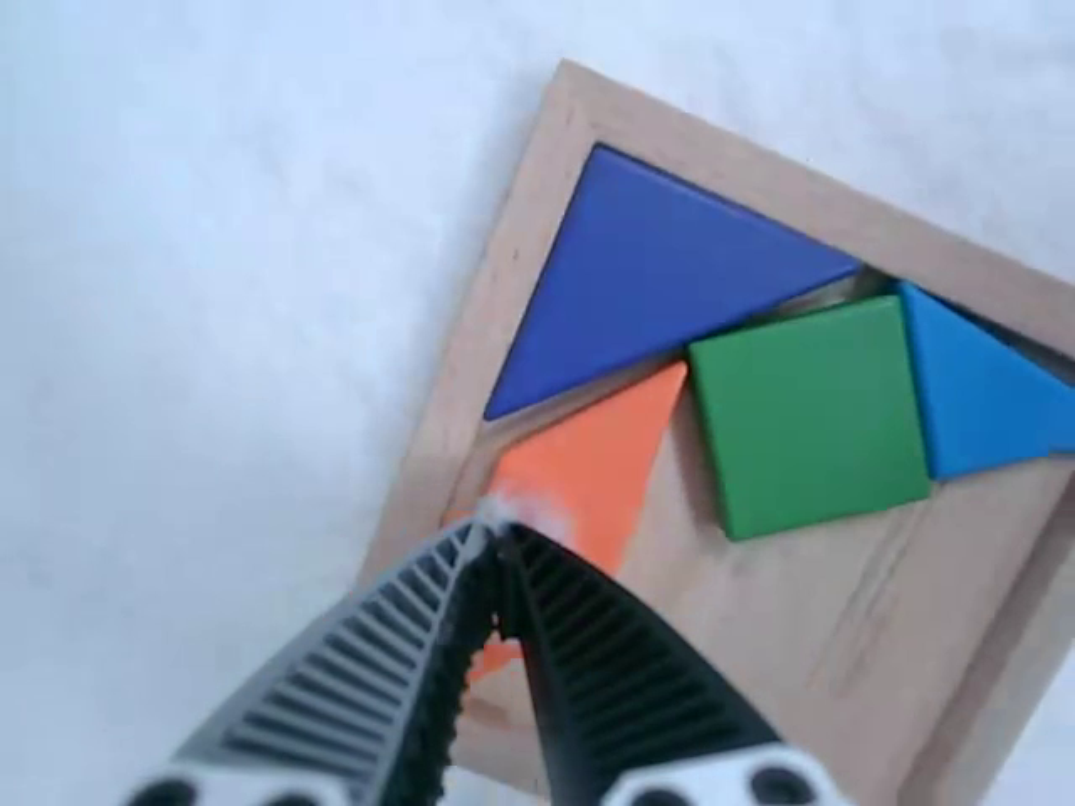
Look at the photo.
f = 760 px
1. Width of the green square please.
A. 2.6 in
B. 1.3 in
B
